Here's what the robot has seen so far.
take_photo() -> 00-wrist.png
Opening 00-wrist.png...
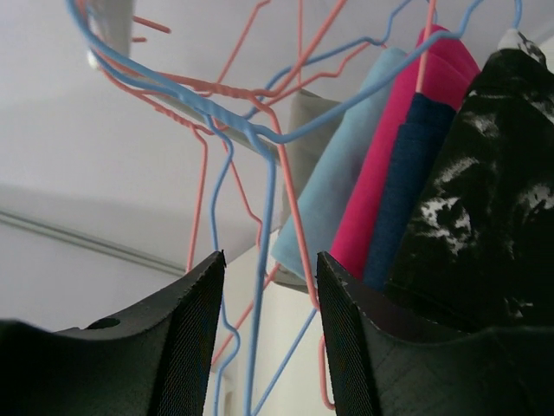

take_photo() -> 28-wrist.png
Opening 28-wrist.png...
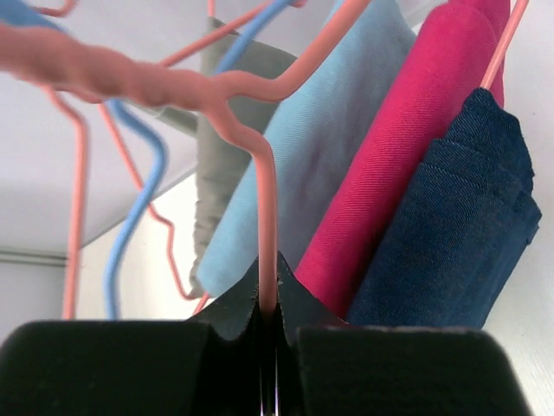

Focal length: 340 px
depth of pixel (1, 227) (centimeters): 70
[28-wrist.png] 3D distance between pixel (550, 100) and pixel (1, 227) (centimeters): 95
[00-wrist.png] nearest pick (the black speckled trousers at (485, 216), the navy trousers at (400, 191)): black speckled trousers
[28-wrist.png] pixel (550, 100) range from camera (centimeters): 37
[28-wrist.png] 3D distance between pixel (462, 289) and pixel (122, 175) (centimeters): 63
